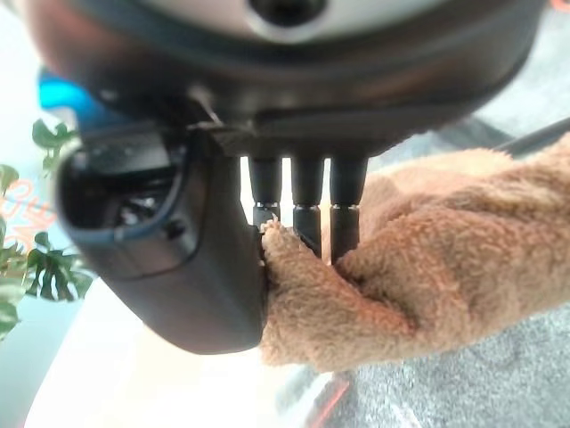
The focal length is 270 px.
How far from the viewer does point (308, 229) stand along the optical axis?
12.1 cm

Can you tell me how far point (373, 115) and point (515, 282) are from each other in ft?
0.246

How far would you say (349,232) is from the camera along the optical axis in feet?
0.380

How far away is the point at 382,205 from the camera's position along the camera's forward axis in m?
0.118

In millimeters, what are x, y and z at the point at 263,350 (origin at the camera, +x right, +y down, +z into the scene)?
(-7, 41, 86)

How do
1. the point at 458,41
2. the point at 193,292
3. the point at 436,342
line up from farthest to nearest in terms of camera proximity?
1. the point at 436,342
2. the point at 193,292
3. the point at 458,41

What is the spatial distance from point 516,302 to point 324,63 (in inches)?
3.74

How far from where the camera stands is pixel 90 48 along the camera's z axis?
0.043 meters

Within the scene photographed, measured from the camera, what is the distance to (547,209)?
0.084 metres

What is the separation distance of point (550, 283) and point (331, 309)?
7.4 cm

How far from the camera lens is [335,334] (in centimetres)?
8.2

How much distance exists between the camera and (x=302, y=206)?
0.393 ft

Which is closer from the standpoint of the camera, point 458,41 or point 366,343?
point 458,41

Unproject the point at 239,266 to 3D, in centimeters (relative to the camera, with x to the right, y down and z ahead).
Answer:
(-1.3, 1.2, 7.2)

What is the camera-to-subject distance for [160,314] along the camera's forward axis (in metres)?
0.066

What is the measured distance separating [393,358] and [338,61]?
0.087 m

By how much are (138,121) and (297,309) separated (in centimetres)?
6.4

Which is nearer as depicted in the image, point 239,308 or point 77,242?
point 77,242

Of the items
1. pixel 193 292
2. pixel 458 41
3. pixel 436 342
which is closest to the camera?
pixel 458 41

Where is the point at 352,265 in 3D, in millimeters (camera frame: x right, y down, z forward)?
(23, 14, 90)

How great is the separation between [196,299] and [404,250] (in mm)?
62

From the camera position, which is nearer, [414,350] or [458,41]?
[458,41]

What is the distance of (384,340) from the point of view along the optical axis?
8.4cm
